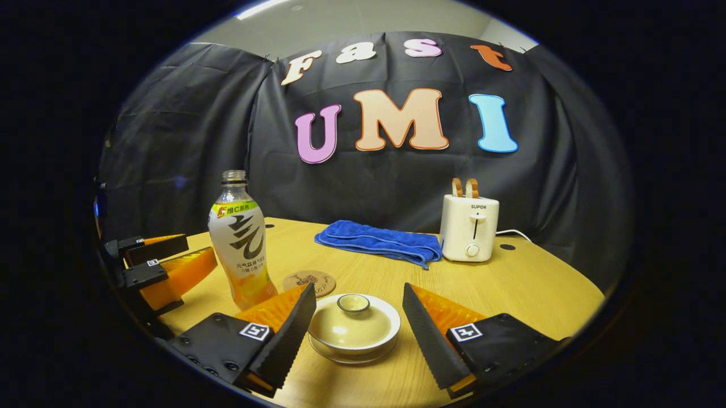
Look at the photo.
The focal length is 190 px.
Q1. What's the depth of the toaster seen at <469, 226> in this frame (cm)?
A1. About 35.1 centimeters from the camera.

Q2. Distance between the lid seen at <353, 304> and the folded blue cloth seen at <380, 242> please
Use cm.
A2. ~32.3 centimeters

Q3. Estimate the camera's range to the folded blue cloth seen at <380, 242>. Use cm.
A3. Approximately 46.1 centimeters.

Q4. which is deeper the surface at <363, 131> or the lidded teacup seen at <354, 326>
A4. That's the surface at <363, 131>.

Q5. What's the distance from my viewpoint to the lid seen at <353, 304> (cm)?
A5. Roughly 14.2 centimeters from the viewpoint.

